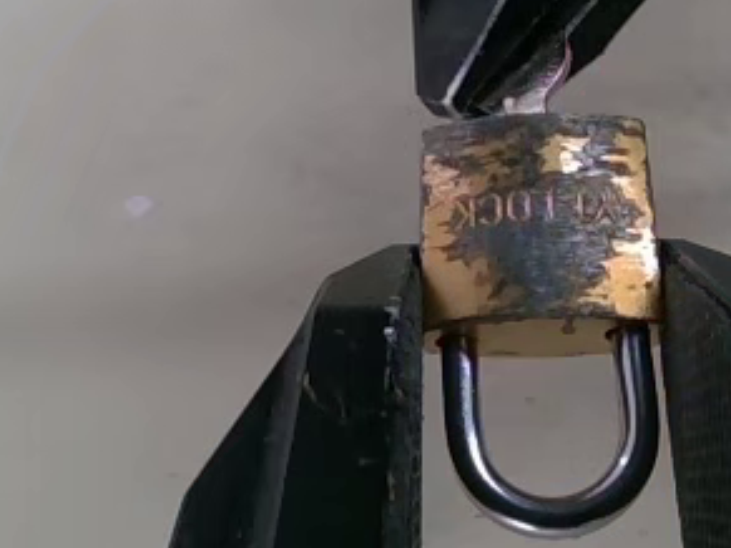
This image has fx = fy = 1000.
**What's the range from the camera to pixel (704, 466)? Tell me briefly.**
Roughly 8.6 cm.

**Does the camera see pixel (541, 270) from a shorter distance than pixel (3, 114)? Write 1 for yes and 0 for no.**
1

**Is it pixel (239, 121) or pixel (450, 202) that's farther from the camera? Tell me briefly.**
That would be pixel (239, 121).

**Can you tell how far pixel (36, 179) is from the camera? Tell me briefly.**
Estimated at 20.5 cm.

